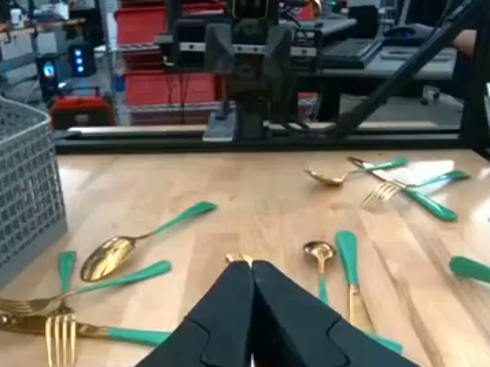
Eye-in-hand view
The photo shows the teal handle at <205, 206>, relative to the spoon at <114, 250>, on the right.
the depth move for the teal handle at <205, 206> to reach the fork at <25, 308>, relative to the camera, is closer
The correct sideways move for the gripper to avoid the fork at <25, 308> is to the right.
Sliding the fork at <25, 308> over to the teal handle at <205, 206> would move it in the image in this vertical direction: up.
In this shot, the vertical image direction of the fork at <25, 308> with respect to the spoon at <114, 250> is down.
